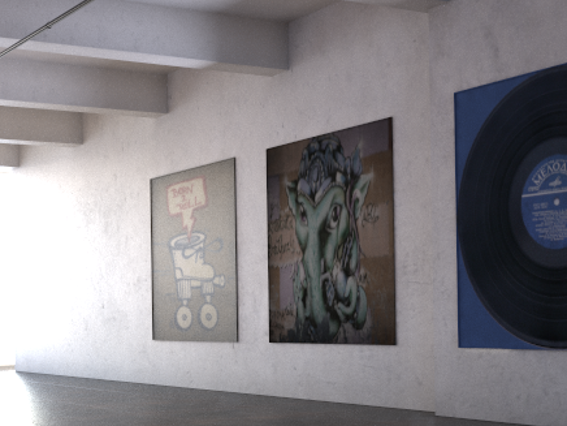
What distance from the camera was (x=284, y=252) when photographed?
12329 mm

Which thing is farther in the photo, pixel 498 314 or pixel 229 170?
pixel 229 170

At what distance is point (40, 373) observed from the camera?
61.2ft

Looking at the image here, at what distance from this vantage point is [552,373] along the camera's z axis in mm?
8590

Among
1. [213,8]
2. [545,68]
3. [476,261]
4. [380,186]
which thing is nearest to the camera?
[545,68]

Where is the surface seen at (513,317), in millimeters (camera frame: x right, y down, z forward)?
(1795, 814, 8966)

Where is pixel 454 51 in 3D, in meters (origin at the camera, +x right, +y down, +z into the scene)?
(1.42, -1.33, 9.72)

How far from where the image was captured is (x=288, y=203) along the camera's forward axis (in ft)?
40.3

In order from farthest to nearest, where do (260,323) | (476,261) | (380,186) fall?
(260,323) > (380,186) > (476,261)

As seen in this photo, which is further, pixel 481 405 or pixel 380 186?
pixel 380 186

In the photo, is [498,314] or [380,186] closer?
[498,314]

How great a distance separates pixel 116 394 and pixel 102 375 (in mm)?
3357

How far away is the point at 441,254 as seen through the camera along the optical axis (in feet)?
32.0

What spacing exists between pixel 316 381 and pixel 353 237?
1.58 meters

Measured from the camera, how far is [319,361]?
11686 mm

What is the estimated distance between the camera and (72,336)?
17.5 metres

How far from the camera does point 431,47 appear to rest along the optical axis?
32.8ft

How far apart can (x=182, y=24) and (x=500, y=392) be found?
199 inches

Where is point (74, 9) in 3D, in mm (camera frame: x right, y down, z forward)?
(-1623, -1566, 9108)

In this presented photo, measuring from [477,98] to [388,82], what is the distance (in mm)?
1584

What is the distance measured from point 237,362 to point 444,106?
462 cm

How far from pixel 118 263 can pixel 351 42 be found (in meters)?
6.00

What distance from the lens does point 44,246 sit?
18.6 metres
